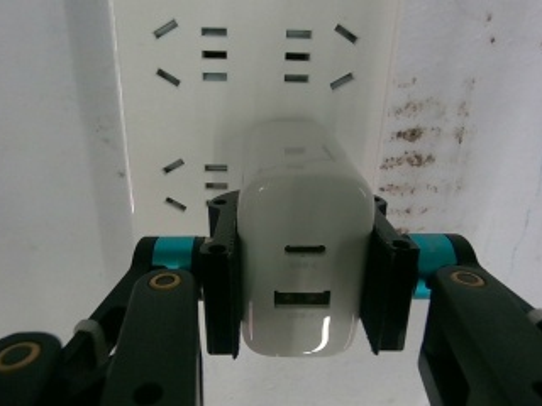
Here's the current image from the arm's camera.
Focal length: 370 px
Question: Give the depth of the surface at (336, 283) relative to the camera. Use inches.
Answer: 3.4

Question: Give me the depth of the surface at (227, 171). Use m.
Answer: 0.124

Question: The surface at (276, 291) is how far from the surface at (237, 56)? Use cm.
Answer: 7.1

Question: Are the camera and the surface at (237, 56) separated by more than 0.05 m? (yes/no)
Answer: Yes

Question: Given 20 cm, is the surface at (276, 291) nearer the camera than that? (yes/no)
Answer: Yes

